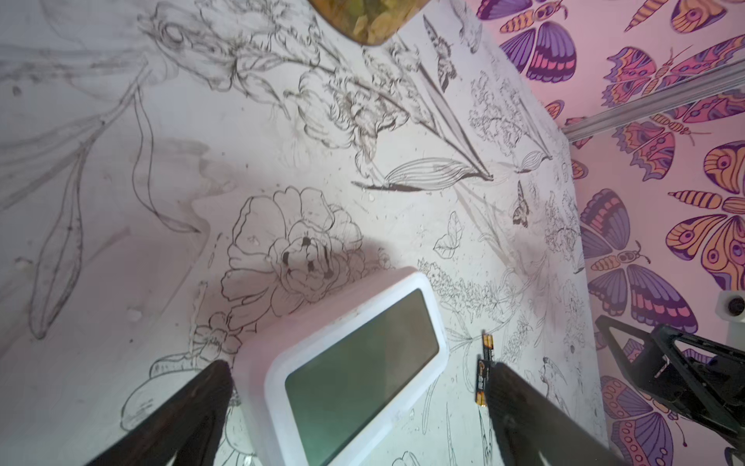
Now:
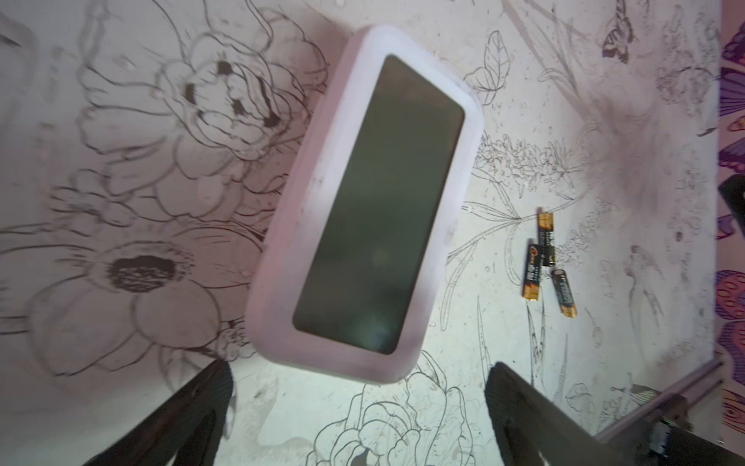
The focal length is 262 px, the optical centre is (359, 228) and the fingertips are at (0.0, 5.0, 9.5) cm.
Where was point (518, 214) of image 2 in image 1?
[470, 335]
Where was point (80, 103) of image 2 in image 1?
[225, 267]
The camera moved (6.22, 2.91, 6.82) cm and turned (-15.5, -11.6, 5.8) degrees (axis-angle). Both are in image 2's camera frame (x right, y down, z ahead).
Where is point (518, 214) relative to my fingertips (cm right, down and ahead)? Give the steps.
Same point in image 1: (470, 335)
Lens distortion: small, but non-square pixels can throw off triangulation
Depth by eye ~ 21.8 cm
Right of the camera = (x - centre x) * depth / focal length = (518 - 359) * 21.8 / 262 = 13.2 cm
Down from the camera = (y - centre y) * depth / focal length = (214 - 228) * 21.8 / 262 = -1.2 cm
From the fingertips = (right, down, depth) - fingertips = (13.2, -1.2, 21.8) - (0.0, 5.0, 9.5) = (13.2, -6.2, 12.3) cm
Would closing now pinch that exact spot? no
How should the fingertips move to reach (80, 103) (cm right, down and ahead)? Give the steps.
Same point in image 1: (225, 267)
Lens distortion: small
Without the rotation = (225, 267) rotated by (15.5, 11.6, -5.8) degrees = (288, 205)
Parallax in x = 288 - 80 = 208 px
Pixels from centre = 288 - 359 = -71 px
Depth = (focal length * move right - pixels from centre * move ahead) / parallax = (262 * 6.22 - (-71) * 6.82) / 208 = (1629.64 - (-484.22)) / 208 = 2113.86 / 208 = 10.2 cm
Right of the camera ~ -10.9 cm
Down from the camera ~ -4.6 cm
From the fingertips = (right, down, depth) - fingertips = (-10.9, -4.6, 10.2) - (0.0, 5.0, 9.5) = (-10.9, -9.6, 0.7) cm
Would closing now pinch that exact spot? no
